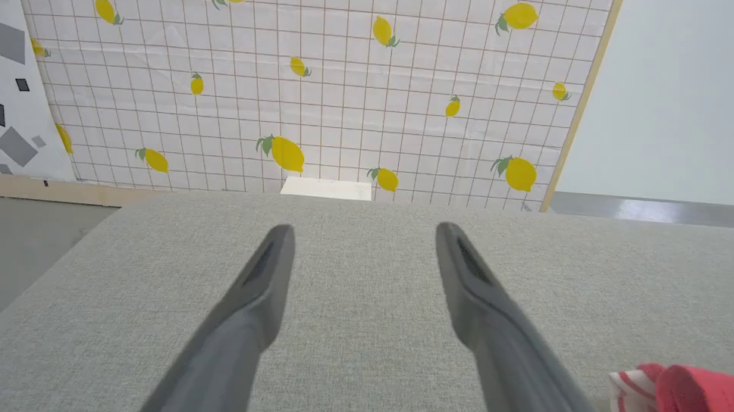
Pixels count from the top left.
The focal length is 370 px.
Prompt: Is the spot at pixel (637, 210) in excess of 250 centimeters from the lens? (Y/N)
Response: N.

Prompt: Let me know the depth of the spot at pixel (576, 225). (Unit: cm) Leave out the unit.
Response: 43.0

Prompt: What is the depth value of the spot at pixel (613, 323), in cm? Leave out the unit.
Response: 28.3

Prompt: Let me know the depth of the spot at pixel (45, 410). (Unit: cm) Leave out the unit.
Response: 19.1

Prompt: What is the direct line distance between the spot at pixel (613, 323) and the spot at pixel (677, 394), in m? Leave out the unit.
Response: 0.110

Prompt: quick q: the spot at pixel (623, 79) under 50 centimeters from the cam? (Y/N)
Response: N.

